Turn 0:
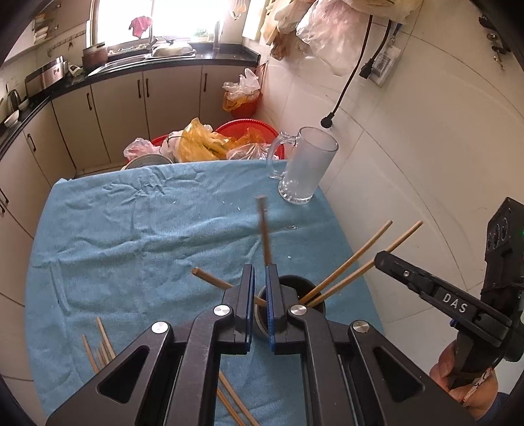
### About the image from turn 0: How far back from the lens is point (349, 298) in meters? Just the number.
0.330

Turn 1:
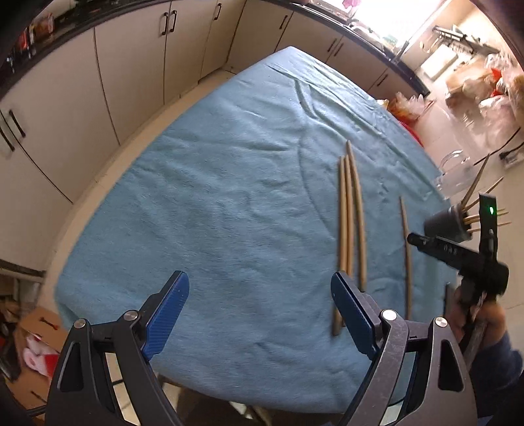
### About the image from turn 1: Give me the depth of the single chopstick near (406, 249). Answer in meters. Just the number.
0.269

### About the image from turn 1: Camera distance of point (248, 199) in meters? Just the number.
0.202

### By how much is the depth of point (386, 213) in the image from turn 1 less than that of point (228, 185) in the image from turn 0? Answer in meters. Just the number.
0.146

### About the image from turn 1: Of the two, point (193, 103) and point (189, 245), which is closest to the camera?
point (189, 245)

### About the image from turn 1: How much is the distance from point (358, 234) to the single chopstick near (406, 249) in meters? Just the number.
0.124

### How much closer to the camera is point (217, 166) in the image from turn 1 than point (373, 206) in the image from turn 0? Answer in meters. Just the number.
0.254

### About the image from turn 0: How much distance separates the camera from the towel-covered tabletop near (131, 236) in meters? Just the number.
0.307

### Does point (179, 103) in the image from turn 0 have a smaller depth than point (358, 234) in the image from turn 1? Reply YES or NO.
NO.

